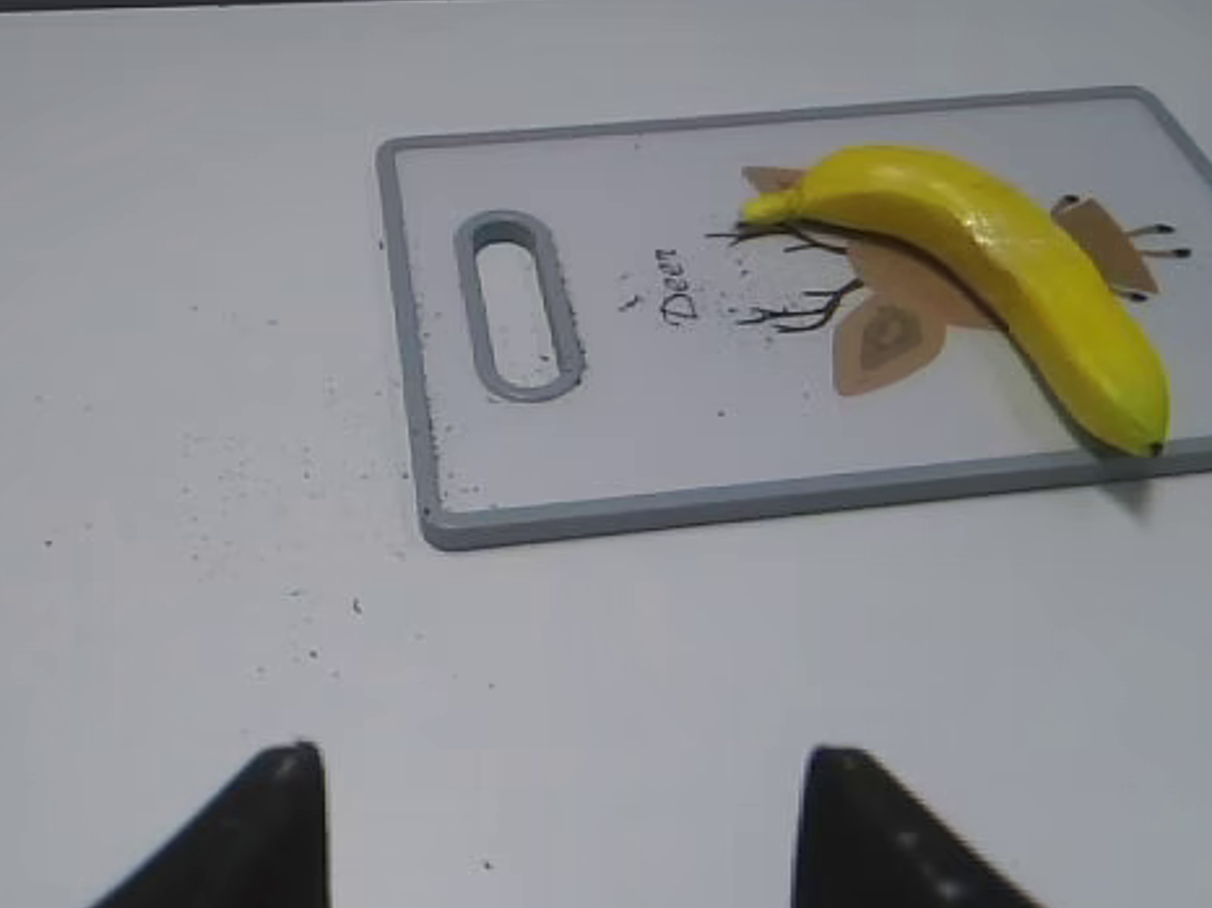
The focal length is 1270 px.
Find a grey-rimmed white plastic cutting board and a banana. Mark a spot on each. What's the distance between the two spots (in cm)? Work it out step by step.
Grey-rimmed white plastic cutting board: pixel (672, 412), depth ≈ 46.4 cm
Banana: pixel (932, 201), depth ≈ 49.9 cm
Gap in the image plane ≈ 13.4 cm
Depth gap = 49.9 - 46.4 = 3.5 cm
Straight-line distance = sqrt(gap in the image plane^2 + depth gap^2) = sqrt(13.4^2 + 3.5^2) = 13.8 cm
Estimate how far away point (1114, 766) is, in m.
0.385
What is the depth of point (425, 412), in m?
0.462
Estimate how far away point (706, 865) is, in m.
0.362
